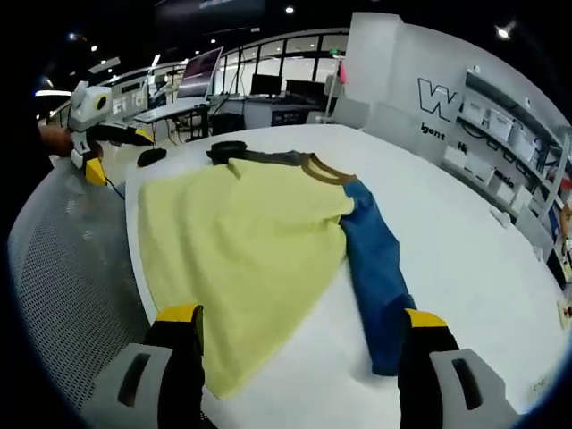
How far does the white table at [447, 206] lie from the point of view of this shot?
About 0.420 m
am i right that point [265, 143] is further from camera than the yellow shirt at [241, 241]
Yes
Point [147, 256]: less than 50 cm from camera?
Yes
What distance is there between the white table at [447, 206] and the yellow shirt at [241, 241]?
About 0.547 m
